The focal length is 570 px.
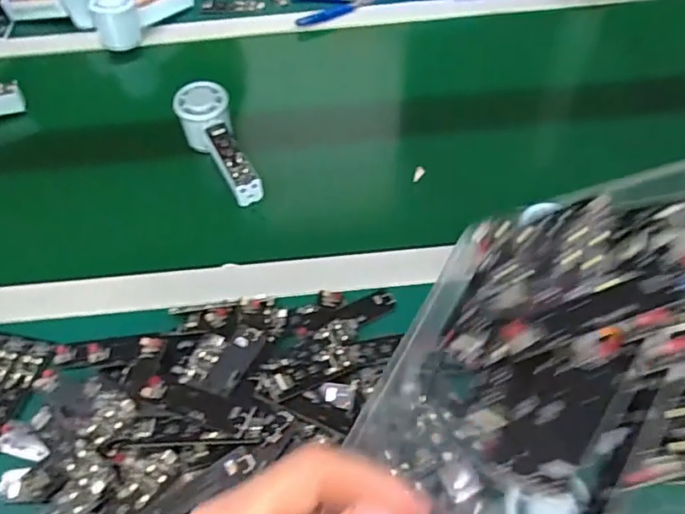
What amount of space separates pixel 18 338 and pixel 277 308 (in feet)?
0.76

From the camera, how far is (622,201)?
32.7 cm

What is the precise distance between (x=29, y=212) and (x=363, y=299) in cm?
58.5

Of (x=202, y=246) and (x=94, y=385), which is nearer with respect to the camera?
(x=94, y=385)

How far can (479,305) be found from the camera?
0.32 meters

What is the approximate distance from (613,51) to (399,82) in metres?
0.51

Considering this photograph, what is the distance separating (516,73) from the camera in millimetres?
935

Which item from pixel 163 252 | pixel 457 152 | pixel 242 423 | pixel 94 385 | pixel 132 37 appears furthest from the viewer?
pixel 457 152

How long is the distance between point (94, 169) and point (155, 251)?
0.17 m

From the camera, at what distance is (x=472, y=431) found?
262mm

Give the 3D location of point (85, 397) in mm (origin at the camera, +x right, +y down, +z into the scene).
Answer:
(-207, 114, 456)

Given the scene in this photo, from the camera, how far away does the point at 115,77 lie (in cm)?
80.9

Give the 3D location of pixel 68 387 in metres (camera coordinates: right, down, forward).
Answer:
(-0.223, 0.107, 0.460)

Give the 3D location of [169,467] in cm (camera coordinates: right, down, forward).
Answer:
(-12.0, 14.6, 39.4)

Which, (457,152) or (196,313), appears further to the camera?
(457,152)

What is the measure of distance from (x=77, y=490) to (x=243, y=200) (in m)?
0.30

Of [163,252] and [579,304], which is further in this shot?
[163,252]

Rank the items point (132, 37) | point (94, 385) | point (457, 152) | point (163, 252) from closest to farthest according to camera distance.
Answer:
1. point (94, 385)
2. point (132, 37)
3. point (163, 252)
4. point (457, 152)

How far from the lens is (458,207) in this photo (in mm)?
1086

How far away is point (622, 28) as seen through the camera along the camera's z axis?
1.15 m

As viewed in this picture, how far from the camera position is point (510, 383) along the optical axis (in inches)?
11.16

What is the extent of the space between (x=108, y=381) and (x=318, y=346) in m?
0.17

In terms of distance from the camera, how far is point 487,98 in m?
0.98
